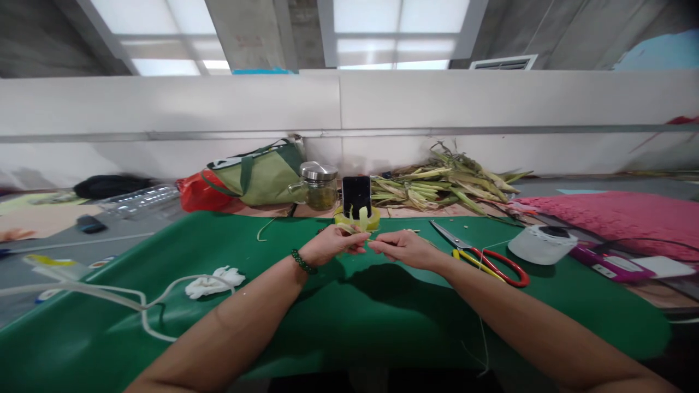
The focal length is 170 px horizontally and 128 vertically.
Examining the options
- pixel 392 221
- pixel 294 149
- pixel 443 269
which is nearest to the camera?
pixel 443 269

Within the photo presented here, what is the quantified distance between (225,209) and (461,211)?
79.0cm

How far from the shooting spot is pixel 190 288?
28.9 centimetres

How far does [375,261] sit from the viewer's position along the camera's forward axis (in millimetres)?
348

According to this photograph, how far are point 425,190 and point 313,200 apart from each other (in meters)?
0.383

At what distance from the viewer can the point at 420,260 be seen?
0.247 metres

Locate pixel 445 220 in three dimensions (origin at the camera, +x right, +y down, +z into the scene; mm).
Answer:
(285, 81, 488)

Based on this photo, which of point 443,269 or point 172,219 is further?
point 172,219

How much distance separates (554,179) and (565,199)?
50.7 centimetres

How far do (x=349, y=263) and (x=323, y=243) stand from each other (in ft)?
0.407

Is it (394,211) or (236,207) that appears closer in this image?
(394,211)

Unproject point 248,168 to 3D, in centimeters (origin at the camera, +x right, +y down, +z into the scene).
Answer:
(-24.8, -10.2, 42.9)

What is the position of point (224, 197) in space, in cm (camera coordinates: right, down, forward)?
(-45.4, -0.6, 63.5)

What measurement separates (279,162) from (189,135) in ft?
1.350

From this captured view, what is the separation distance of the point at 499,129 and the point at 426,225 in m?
0.578

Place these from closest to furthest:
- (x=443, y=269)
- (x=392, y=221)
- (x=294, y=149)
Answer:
(x=443, y=269)
(x=392, y=221)
(x=294, y=149)

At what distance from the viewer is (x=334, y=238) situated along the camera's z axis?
0.914ft

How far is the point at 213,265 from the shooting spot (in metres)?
0.348

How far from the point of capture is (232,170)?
1.476 feet

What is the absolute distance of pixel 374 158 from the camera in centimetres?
73.1

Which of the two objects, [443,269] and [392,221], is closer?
[443,269]

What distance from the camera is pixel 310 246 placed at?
0.261 m

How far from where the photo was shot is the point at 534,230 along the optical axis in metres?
0.338
